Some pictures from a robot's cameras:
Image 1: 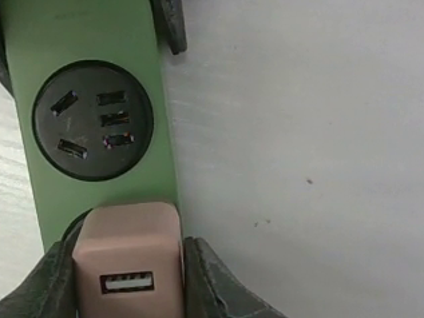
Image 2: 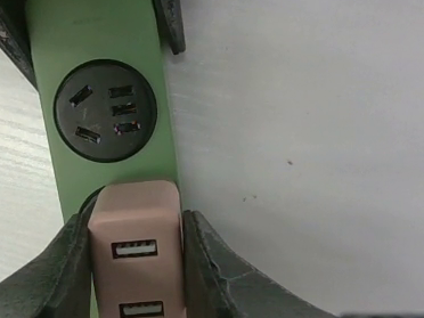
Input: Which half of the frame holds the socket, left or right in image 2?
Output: left
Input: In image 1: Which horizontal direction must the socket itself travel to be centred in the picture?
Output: right
